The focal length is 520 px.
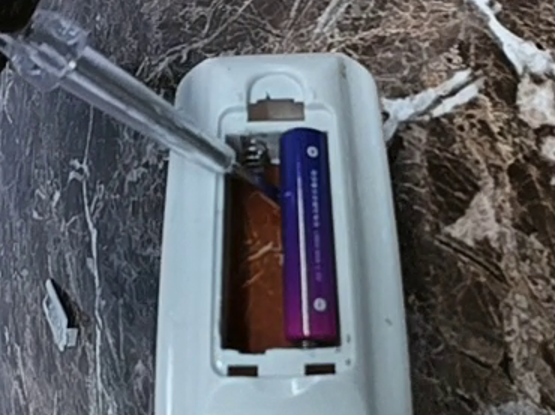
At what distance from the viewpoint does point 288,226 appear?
98 millimetres

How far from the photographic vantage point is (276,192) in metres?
0.10

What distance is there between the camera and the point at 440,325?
0.13m

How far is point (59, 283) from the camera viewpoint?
31.3 cm

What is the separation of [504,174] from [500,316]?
0.118 ft

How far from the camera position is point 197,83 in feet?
0.38

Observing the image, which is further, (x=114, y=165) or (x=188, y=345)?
(x=114, y=165)

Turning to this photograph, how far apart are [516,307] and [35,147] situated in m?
0.36

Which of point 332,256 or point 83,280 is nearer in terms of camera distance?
point 332,256

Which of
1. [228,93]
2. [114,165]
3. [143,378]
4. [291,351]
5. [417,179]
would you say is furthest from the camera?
[114,165]

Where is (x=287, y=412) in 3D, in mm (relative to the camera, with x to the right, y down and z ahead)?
(2, 35, 83)

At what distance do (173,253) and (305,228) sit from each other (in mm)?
26

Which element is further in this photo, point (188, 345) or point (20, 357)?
point (20, 357)

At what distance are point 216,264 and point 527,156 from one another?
81 mm

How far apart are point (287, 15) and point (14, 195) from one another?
12.70 inches

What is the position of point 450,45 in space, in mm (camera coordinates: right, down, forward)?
(49, -46, 135)

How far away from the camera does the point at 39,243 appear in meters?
0.34

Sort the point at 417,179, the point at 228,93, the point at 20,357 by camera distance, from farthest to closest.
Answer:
the point at 20,357
the point at 417,179
the point at 228,93

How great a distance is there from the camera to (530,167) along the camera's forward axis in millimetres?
117

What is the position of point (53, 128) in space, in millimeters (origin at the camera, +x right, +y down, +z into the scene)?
(-161, -58, 344)

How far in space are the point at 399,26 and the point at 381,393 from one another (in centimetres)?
10.9

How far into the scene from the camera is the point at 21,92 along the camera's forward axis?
1.376ft

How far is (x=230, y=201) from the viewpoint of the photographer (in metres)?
0.10
